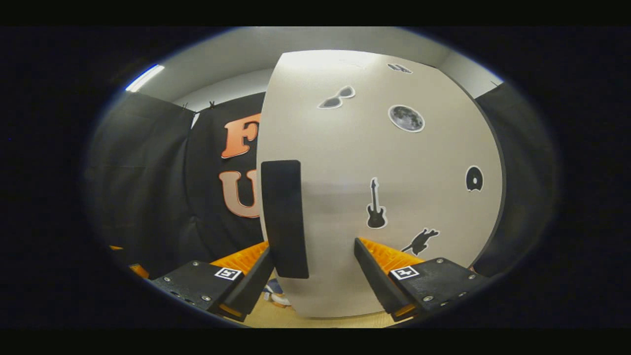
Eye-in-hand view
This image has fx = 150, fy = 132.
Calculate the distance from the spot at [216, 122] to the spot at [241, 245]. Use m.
Around 0.849 m.

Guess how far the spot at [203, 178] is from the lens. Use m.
Around 0.635 m.

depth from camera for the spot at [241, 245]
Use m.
Around 0.735 m.

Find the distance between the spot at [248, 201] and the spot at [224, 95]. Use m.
Around 0.930 m.

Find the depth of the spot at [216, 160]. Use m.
Around 0.681 m.

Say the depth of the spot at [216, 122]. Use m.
Around 0.626 m.

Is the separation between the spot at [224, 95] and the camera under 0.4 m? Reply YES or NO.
NO.

